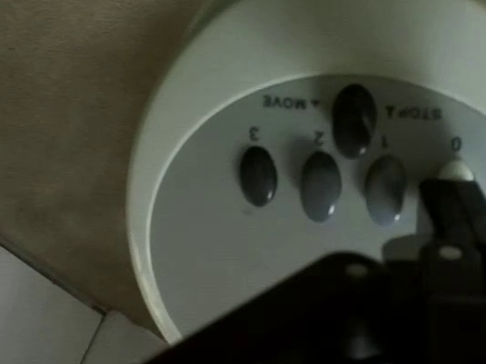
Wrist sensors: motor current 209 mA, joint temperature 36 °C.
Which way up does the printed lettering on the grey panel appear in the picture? The lettering appears upside down.
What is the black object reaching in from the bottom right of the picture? a robot gripper
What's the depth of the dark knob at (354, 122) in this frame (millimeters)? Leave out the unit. 162
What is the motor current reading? 209 mA
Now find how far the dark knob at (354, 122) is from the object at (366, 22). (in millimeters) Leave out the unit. 24
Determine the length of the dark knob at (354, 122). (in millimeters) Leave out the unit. 18
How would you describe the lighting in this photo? dim, with dark shadows
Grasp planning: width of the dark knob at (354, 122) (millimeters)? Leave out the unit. 11
